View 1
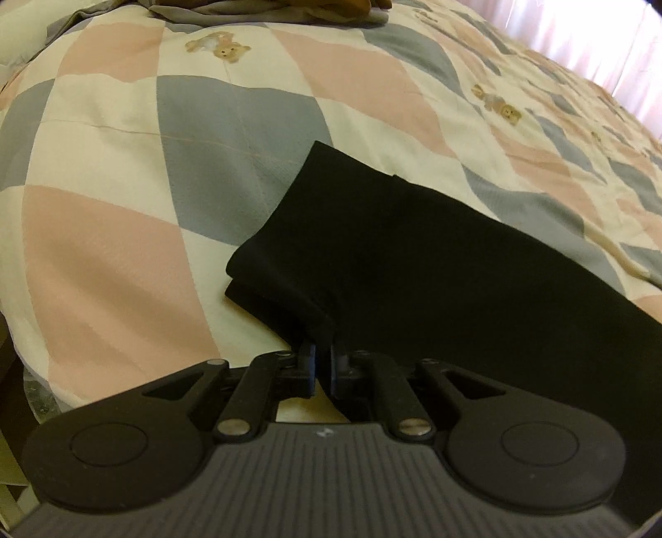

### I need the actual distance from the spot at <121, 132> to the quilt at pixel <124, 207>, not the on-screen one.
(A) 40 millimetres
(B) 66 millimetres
(B) 66 millimetres

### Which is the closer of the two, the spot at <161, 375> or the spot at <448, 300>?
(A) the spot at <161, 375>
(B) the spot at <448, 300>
(A) the spot at <161, 375>

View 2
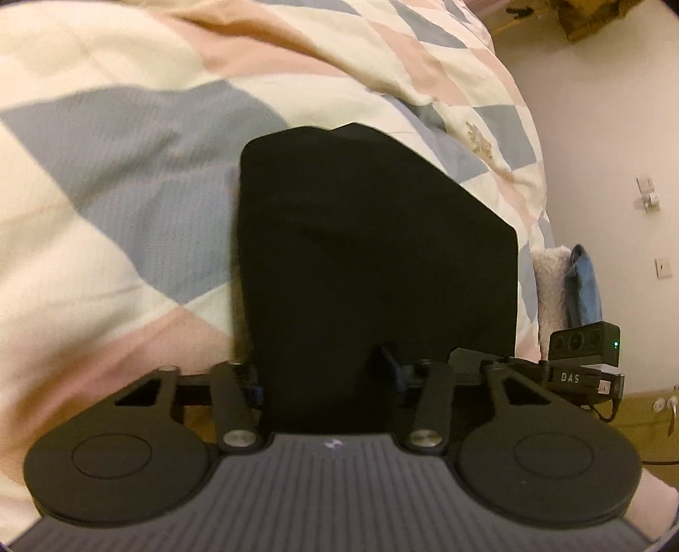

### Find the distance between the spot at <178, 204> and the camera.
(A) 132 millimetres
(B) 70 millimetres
(A) 132 millimetres

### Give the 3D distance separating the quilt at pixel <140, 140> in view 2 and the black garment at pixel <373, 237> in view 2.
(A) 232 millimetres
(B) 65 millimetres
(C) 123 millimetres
(C) 123 millimetres

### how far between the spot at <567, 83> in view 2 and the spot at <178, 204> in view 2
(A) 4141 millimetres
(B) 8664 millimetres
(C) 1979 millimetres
(C) 1979 millimetres

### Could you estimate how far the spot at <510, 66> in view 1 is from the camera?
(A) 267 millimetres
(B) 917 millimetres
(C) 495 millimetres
(C) 495 millimetres

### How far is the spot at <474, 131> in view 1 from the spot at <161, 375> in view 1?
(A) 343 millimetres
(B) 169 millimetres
(A) 343 millimetres

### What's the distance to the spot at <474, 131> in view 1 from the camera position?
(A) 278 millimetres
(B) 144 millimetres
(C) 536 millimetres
(A) 278 millimetres

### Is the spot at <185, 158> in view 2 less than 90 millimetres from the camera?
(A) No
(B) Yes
(A) No

